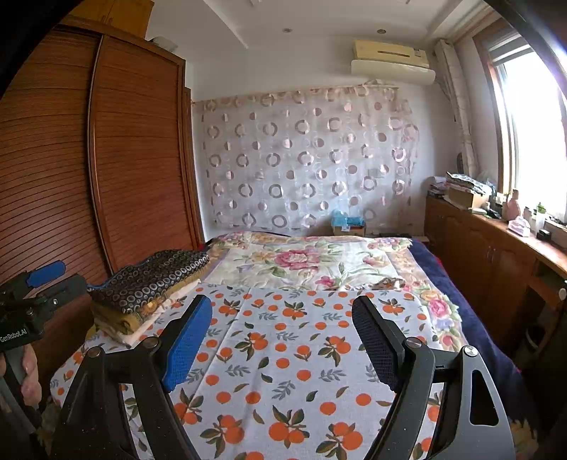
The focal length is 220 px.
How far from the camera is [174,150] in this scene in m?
1.078
